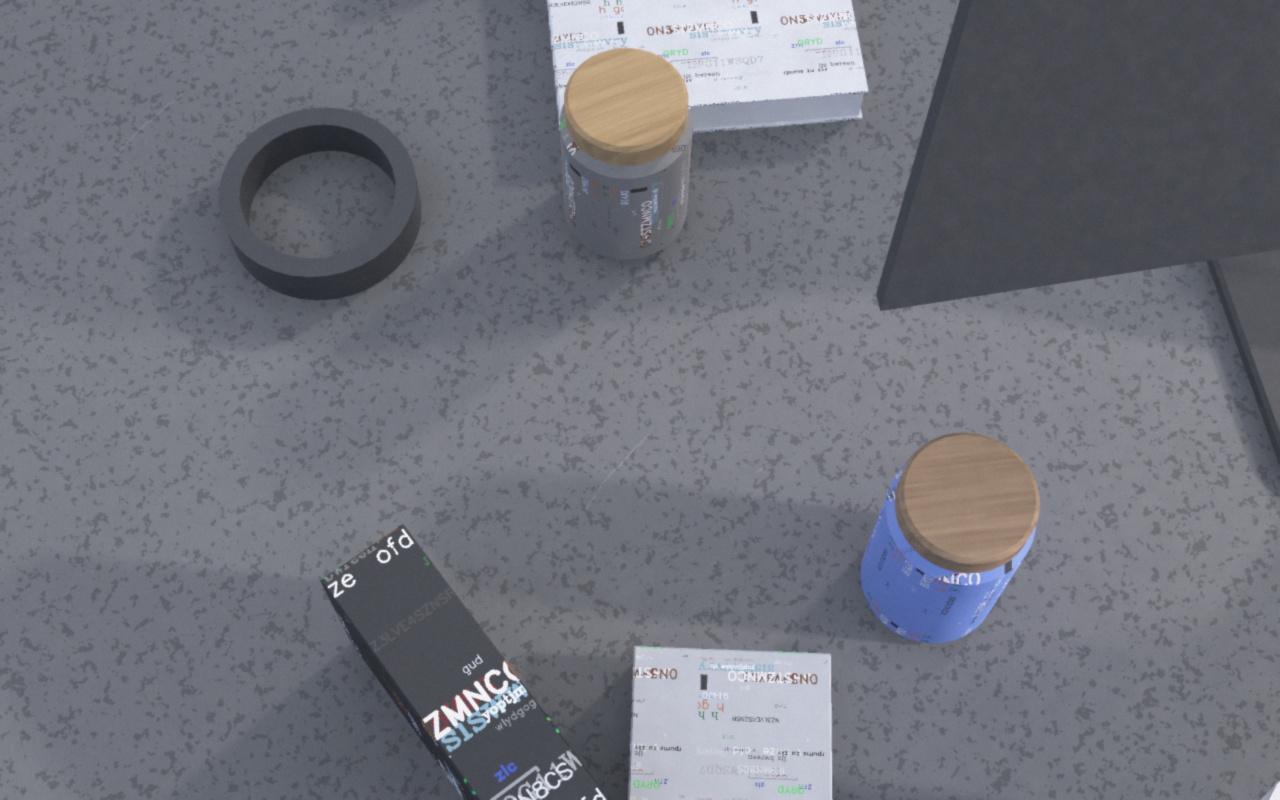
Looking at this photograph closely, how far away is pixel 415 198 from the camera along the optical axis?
840 millimetres

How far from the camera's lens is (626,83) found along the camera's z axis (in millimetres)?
776

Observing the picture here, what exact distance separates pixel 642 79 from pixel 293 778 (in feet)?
1.133

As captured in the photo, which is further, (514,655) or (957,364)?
(957,364)

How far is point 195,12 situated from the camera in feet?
2.997

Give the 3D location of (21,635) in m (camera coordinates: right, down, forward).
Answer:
(-0.277, 0.106, 0.771)

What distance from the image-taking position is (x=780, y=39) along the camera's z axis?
0.880 m

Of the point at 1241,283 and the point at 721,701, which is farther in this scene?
the point at 1241,283

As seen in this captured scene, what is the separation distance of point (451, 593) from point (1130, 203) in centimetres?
30.6

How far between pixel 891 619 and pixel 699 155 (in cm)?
26.5

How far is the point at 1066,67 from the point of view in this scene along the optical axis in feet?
1.855

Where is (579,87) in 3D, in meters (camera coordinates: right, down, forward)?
(-0.027, -0.141, 0.775)

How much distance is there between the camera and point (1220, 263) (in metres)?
0.845

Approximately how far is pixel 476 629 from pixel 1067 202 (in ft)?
0.927

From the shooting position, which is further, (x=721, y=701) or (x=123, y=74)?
(x=123, y=74)

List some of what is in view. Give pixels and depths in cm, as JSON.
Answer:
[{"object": "jar", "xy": [626, 153], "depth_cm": 76.4}]

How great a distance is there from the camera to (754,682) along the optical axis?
2.421 ft

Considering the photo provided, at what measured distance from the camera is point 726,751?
726mm
